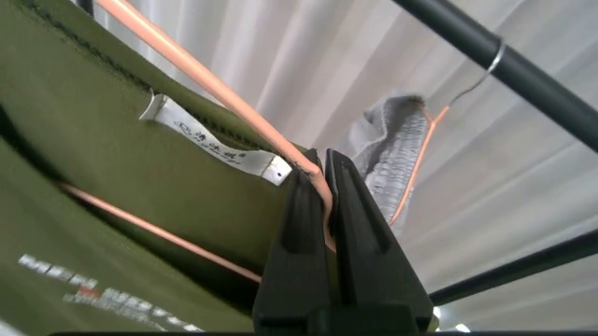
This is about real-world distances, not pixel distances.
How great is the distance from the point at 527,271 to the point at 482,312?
115.3 cm

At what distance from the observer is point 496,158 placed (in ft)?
2.871

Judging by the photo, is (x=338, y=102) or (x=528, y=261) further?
(x=338, y=102)

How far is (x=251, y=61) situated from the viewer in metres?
1.111

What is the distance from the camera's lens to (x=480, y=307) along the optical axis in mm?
1254

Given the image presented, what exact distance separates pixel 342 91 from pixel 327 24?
211 millimetres

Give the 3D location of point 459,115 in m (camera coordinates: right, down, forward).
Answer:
(0.466, -0.143, 0.861)

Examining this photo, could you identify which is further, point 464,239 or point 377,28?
point 464,239

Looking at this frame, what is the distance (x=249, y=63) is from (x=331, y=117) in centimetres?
36.6

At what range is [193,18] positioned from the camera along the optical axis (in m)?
1.107

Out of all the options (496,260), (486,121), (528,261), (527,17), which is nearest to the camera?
(528,261)

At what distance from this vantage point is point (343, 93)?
1.006 metres

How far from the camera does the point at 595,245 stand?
0.963 feet

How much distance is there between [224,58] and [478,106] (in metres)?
0.889

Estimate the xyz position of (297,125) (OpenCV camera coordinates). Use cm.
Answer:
(0.4, -15.4, 117.1)

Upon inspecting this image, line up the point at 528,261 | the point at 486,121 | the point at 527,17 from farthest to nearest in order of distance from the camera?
the point at 486,121, the point at 527,17, the point at 528,261

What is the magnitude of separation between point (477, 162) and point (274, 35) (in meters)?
0.764

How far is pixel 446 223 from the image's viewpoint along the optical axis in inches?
43.26

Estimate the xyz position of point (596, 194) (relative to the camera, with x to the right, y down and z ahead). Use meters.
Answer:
(0.801, 0.079, 0.796)

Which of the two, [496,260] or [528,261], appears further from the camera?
[496,260]

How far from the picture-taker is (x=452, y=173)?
0.977m

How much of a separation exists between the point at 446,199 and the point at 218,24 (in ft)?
3.353

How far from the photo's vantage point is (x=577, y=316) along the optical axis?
41.61 inches
